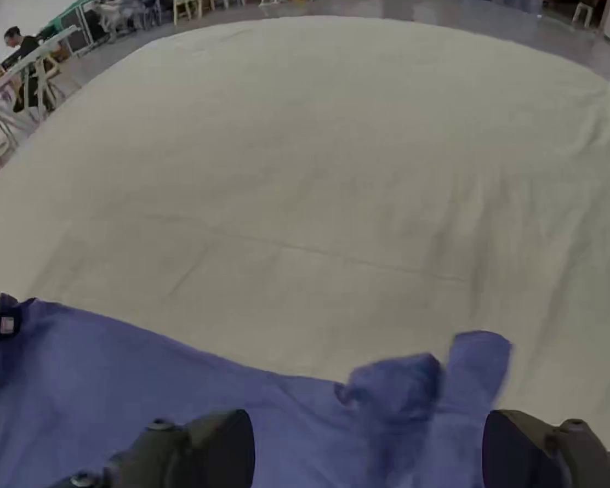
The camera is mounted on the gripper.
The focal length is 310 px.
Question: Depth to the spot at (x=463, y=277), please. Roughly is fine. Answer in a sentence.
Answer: The distance from the camera to the spot at (x=463, y=277) is 9 in.

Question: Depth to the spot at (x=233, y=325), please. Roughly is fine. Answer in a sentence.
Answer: The distance from the camera to the spot at (x=233, y=325) is 9 in.

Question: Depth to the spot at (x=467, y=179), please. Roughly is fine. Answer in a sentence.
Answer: The distance from the camera to the spot at (x=467, y=179) is 12 in.

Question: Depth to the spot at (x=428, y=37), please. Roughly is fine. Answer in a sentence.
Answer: The distance from the camera to the spot at (x=428, y=37) is 25 in.

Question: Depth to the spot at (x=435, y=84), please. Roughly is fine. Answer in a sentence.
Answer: The distance from the camera to the spot at (x=435, y=84) is 17 in.

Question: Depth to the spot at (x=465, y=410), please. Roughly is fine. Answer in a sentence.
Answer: The distance from the camera to the spot at (x=465, y=410) is 7 in.

